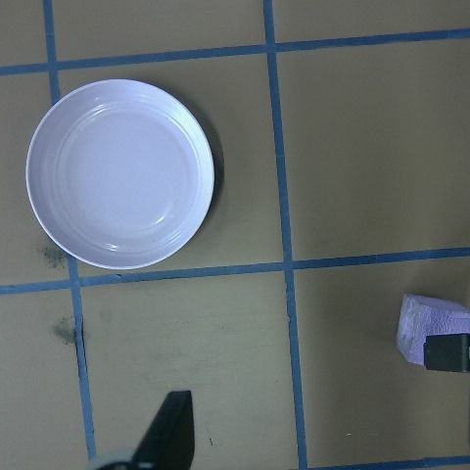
Input: Seen in the photo, is the plate seen at column 120, row 164 positioned left or right of the purple block seen at column 425, row 315?
[1] right
[2] left
Output: 2
Input: Robot gripper fingers open to 10 cm: is the plate seen at column 120, row 164 too wide to fit between them?
[1] Yes
[2] No
Output: 1
Input: To get the purple block seen at column 425, row 315 to the plate seen at column 120, row 164, which way does it have to go in the frame: down or up?
[1] up
[2] down
Output: 1
